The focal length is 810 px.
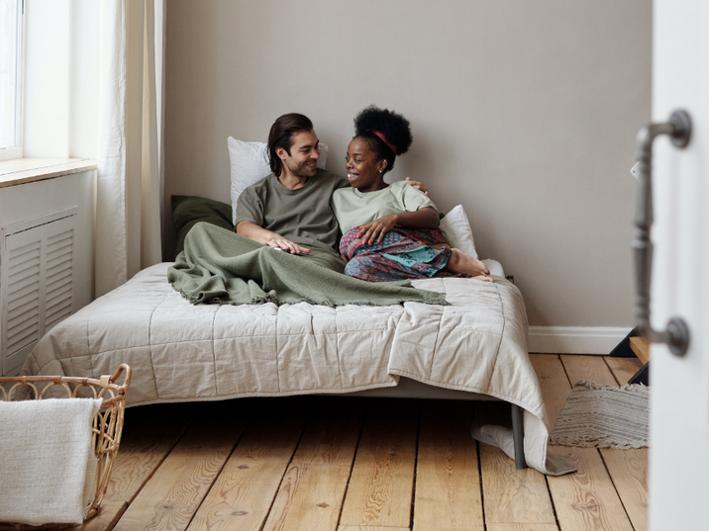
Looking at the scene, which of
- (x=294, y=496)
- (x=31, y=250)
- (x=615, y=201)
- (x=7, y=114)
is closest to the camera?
(x=294, y=496)

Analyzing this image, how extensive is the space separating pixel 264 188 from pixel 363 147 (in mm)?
438

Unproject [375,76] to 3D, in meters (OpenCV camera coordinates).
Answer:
(0.09, -0.82, 3.53)

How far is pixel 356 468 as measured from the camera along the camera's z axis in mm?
2289

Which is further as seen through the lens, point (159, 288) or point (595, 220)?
point (595, 220)

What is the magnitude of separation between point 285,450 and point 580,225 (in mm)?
1808

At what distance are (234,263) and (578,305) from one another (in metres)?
1.67

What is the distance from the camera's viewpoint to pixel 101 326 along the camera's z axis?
2293 mm

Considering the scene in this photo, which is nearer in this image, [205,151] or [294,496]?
[294,496]

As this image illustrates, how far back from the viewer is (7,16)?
2932 mm

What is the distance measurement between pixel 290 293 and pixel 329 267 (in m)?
0.39

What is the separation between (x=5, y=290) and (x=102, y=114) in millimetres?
893

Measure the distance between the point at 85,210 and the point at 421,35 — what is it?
1591 mm

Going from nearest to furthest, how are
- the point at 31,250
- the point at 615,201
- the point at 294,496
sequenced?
the point at 294,496, the point at 31,250, the point at 615,201

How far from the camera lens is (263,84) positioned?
356cm

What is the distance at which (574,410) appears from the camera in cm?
281

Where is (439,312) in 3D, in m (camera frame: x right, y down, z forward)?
(0.25, 0.14, 2.39)

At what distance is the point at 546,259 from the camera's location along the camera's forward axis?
3.61m

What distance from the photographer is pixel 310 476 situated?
222 centimetres

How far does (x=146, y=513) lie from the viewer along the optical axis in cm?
195

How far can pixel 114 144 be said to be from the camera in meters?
3.00

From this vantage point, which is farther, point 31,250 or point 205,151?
point 205,151

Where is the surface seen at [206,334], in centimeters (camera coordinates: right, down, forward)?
(-42, 20, 230)
